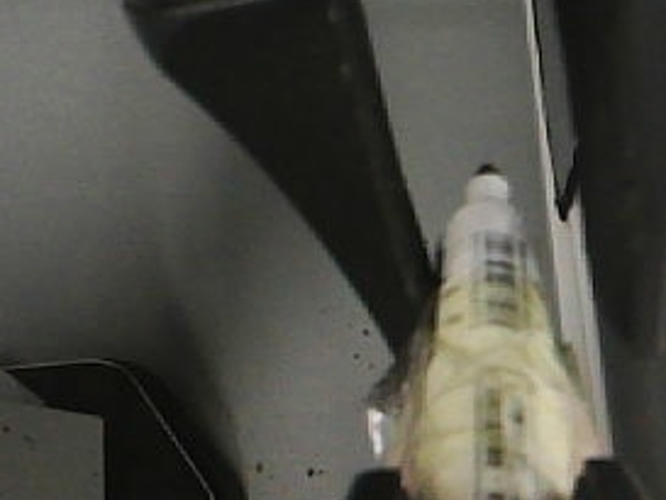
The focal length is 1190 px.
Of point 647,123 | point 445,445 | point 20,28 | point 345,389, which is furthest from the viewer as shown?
point 20,28

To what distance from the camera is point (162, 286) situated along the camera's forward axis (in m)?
1.223

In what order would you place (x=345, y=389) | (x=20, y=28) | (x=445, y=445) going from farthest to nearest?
(x=20, y=28) > (x=345, y=389) > (x=445, y=445)

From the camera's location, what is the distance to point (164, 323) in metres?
1.207

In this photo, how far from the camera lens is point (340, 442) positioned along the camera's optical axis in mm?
1139

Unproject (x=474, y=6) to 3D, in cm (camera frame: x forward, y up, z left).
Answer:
(127.1, 26.2, -15.1)

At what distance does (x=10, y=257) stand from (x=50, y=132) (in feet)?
0.462

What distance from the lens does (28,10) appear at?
136.0 centimetres

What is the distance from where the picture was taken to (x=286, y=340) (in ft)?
3.894

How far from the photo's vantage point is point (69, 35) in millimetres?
1345

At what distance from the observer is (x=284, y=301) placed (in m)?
1.204

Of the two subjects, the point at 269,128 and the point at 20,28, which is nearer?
the point at 269,128

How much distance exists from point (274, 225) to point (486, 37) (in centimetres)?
30.0

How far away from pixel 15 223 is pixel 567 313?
0.713 meters

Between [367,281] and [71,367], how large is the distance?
914mm

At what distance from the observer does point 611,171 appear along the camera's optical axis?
0.474 ft

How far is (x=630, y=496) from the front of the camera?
0.340 ft

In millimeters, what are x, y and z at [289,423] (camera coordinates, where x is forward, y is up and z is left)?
(1152, -164, 41)

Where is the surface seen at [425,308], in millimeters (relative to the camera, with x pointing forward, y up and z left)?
(150, -7, -12)

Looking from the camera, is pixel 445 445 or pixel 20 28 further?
pixel 20 28

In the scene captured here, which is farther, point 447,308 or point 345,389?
point 345,389

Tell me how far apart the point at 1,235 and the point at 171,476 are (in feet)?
1.249

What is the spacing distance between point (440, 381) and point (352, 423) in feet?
3.364
